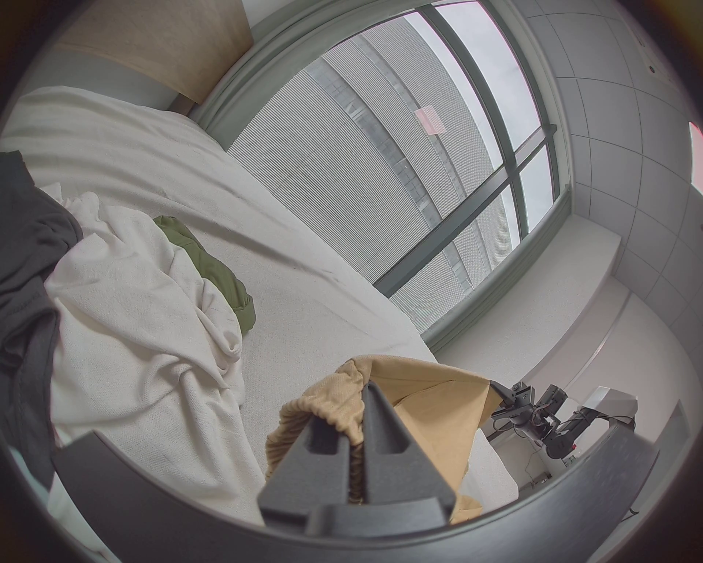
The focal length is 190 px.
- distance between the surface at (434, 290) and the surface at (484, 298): 0.58m
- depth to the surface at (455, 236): 1.31m
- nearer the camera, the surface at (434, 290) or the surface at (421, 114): the surface at (421, 114)
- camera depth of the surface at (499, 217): 1.43m
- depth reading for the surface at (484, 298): 1.64m
